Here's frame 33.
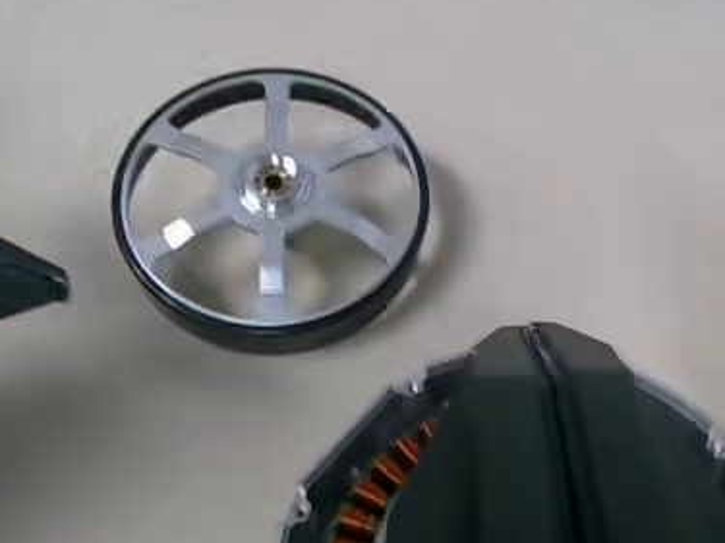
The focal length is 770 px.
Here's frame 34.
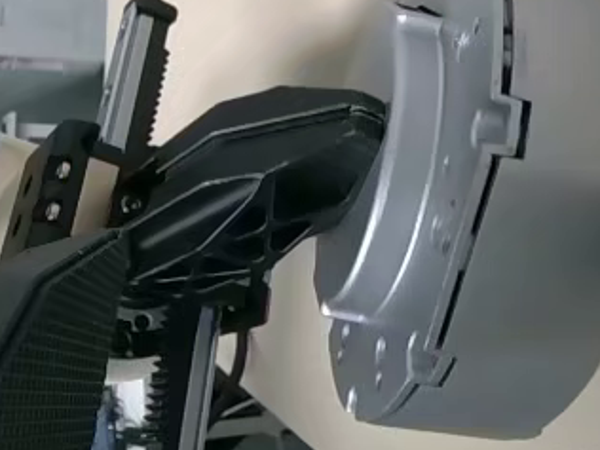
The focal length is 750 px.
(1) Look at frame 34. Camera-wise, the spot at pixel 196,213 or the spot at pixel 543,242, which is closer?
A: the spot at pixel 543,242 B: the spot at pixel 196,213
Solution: A: the spot at pixel 543,242
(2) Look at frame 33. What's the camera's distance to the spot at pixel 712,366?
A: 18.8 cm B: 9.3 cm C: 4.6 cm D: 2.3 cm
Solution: A: 18.8 cm
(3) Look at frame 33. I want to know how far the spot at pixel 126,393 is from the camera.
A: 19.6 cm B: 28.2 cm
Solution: A: 19.6 cm
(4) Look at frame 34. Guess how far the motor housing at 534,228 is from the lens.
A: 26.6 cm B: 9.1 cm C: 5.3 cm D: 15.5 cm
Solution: B: 9.1 cm
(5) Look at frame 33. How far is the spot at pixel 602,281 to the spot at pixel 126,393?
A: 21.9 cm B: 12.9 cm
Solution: B: 12.9 cm
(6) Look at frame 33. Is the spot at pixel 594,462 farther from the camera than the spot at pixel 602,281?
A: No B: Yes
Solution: A: No
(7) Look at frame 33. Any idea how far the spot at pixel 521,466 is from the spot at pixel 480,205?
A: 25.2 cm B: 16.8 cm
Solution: B: 16.8 cm
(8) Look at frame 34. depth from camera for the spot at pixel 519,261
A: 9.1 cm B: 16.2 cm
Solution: A: 9.1 cm
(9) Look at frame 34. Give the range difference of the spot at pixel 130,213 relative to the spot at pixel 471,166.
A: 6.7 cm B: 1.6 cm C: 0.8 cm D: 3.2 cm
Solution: A: 6.7 cm
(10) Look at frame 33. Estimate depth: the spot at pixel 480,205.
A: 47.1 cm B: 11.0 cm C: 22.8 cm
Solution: C: 22.8 cm
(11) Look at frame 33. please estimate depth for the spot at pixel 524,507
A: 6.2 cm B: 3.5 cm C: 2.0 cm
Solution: A: 6.2 cm
